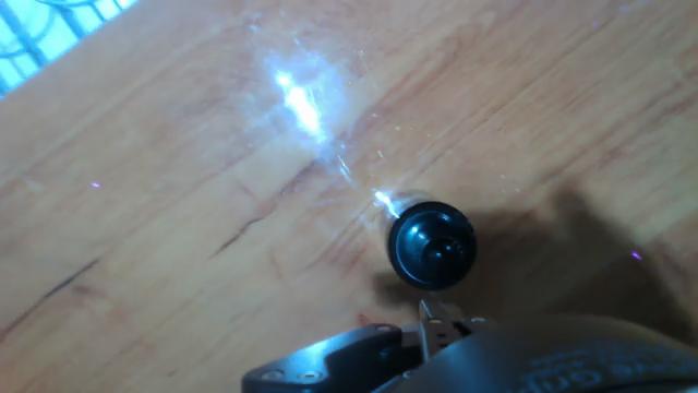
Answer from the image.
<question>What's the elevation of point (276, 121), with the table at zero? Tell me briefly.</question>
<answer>Its height is 0.000 metres.</answer>
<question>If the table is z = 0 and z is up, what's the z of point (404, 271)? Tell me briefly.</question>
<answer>Its height is 0.115 metres.</answer>
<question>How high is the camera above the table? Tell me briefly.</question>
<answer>The camera is at 0.459 metres.</answer>
